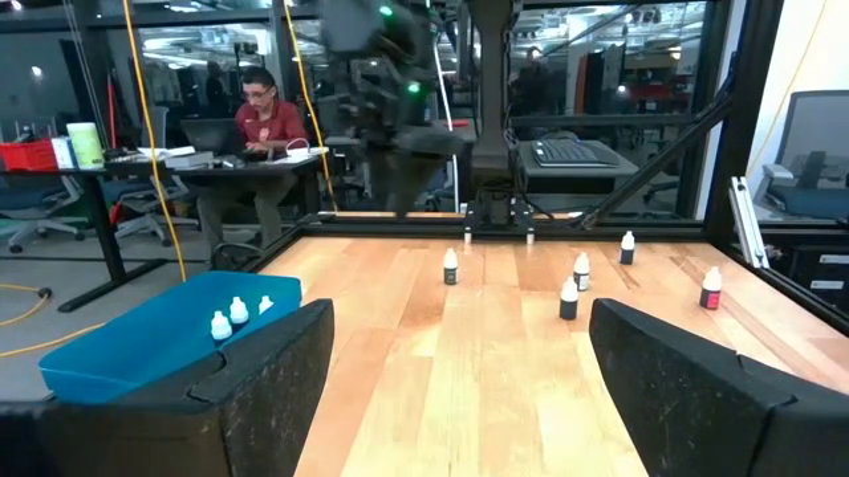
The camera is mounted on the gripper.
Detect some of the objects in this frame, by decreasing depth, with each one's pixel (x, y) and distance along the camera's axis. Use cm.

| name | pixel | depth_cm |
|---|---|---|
| office chair | [139, 195] | 316.0 |
| office chair | [33, 203] | 303.8 |
| black laptop | [216, 135] | 213.4 |
| black desk | [307, 188] | 207.8 |
| red plastic bin | [39, 155] | 190.7 |
| green white container | [84, 137] | 189.0 |
| office chair | [808, 178] | 162.8 |
| black keyboard | [551, 153] | 125.9 |
| small white bottle | [628, 244] | 64.7 |
| small white bottle | [450, 260] | 59.8 |
| small white bottle | [581, 270] | 55.2 |
| small white bottle | [711, 289] | 49.7 |
| small white bottle | [569, 292] | 49.2 |
| blue plastic bin | [170, 331] | 44.7 |
| small white bottle | [239, 314] | 42.9 |
| small white bottle | [220, 327] | 40.9 |

